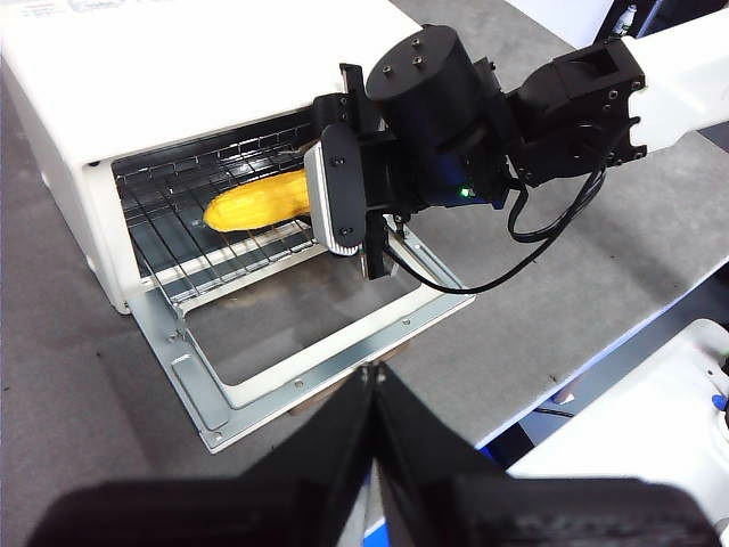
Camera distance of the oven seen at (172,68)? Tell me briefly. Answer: Depth: 39.6cm.
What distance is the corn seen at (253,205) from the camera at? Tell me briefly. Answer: Close to 43.6cm.
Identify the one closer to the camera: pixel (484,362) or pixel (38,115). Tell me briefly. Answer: Looks like pixel (38,115).
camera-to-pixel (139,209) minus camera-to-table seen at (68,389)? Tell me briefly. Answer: by 7.3cm
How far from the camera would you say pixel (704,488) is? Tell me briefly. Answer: Estimated at 47.4cm.
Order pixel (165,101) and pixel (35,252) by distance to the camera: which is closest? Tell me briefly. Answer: Closer: pixel (165,101)
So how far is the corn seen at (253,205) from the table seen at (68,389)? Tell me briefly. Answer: Roughly 21.5cm in a straight line.
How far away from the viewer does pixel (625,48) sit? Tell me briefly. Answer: About 28.7cm from the camera.
